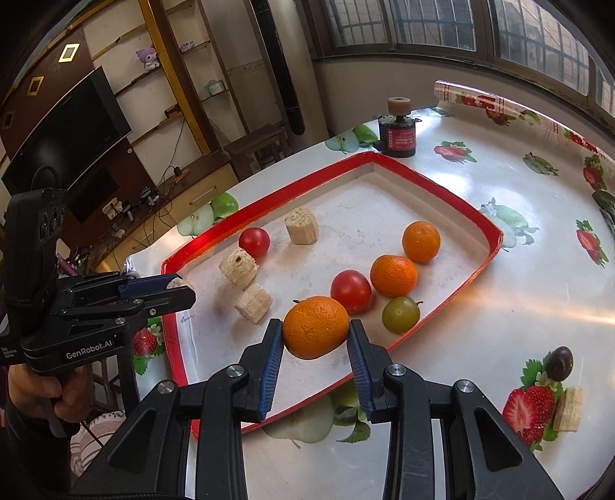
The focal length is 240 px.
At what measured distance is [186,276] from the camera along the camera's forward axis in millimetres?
252

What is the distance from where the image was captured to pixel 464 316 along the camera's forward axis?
0.522 feet

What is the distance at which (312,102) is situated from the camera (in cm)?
157.8

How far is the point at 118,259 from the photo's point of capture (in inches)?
51.80

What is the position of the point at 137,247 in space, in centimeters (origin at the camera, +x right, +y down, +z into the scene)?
(-129.5, -12.8, 138.6)

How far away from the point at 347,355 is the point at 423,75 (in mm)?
1533

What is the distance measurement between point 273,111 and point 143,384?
2.151 metres

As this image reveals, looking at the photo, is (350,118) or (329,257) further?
(350,118)

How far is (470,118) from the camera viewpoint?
1.212 feet

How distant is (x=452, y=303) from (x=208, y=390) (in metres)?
0.182

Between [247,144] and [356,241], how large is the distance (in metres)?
1.414

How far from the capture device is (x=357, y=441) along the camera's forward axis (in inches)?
4.89

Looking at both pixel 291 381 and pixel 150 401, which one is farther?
pixel 291 381

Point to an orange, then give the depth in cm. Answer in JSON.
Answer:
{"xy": [316, 327], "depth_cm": 10.5}

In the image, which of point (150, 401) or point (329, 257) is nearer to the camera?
point (150, 401)

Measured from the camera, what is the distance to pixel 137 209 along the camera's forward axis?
4.758 feet

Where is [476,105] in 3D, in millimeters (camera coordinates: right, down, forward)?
(327, -319, 306)

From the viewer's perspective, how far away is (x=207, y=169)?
1530 mm
